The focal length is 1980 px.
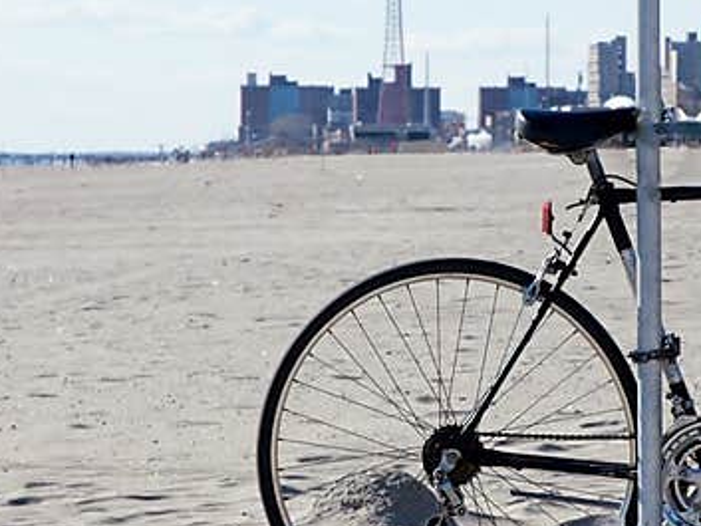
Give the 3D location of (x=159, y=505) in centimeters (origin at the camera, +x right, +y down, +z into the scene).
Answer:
(-69, 88, 720)

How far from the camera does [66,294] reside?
49.6 feet

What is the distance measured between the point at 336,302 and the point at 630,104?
91 centimetres

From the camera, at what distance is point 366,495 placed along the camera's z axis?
21.2 feet

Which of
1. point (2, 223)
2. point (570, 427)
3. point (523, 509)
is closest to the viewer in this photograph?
point (523, 509)

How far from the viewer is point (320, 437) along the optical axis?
8469 millimetres

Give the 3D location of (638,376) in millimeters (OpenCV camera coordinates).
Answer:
(731, 287, 4985)

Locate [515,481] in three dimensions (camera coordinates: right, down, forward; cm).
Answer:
(58, 77, 692)

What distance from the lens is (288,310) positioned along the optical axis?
13190 millimetres

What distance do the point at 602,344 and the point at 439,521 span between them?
0.65 meters

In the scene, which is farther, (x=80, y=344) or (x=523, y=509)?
(x=80, y=344)

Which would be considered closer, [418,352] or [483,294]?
[418,352]

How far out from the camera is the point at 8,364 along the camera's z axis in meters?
11.2

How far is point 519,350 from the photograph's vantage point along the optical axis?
500 cm

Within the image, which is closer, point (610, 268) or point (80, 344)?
point (80, 344)

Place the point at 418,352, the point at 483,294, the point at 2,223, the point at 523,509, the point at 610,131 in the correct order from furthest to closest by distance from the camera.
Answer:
the point at 2,223 > the point at 483,294 > the point at 418,352 > the point at 523,509 > the point at 610,131

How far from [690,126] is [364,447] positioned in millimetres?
3351

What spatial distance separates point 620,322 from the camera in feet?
37.6

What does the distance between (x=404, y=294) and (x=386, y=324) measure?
1.14m

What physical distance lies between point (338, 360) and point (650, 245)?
227 inches

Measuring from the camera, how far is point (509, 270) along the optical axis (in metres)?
5.04

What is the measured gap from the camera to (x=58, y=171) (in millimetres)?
60644

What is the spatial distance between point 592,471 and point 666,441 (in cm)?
23
